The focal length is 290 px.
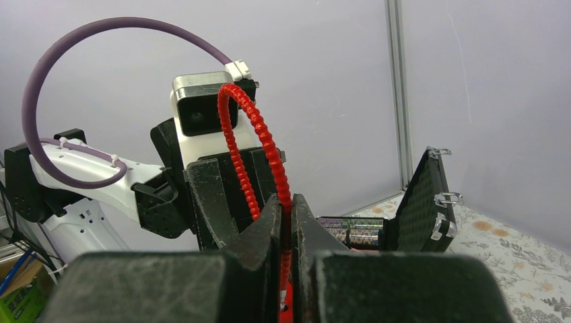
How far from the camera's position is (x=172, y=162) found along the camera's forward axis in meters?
0.298

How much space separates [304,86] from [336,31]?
0.555 ft

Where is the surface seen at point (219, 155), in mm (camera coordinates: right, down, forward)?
(-50, -7, 211)

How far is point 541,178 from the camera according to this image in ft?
1.909

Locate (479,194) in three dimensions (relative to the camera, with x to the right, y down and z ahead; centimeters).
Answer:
(48.6, 7.5, 73.6)

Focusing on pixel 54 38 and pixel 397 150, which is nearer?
pixel 54 38

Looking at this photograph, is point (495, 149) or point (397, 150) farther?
point (397, 150)

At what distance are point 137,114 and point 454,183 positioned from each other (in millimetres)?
845

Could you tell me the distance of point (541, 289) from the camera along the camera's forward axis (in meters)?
0.511

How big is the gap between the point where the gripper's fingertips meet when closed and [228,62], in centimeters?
14.1

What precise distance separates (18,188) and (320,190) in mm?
696

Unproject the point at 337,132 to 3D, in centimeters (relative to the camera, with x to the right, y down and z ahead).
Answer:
(14.5, -9.5, 86.6)

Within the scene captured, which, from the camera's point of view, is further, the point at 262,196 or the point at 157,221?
the point at 157,221

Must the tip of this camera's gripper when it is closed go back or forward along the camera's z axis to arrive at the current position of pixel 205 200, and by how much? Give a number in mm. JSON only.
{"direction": "forward", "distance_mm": 42}

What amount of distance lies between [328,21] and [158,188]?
2.127 ft

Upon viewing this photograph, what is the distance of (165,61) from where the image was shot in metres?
0.671

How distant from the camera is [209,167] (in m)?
0.199

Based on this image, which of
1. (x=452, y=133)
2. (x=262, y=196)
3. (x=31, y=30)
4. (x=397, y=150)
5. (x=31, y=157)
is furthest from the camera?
(x=397, y=150)

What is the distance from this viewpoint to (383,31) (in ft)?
2.691

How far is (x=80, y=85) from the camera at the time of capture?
63.4 centimetres

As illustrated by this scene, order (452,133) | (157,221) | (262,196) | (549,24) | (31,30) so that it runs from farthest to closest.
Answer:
1. (452,133)
2. (31,30)
3. (549,24)
4. (157,221)
5. (262,196)

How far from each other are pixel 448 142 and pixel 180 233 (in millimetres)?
728

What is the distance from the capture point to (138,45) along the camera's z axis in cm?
64.6

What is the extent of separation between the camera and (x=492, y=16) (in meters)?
0.575

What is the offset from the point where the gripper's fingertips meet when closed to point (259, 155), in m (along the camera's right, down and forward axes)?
(-0.020, -0.025, 0.062)

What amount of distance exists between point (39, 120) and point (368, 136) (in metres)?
0.840

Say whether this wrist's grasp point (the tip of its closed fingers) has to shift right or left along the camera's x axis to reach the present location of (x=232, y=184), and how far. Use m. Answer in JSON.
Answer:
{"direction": "left", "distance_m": 0.040}
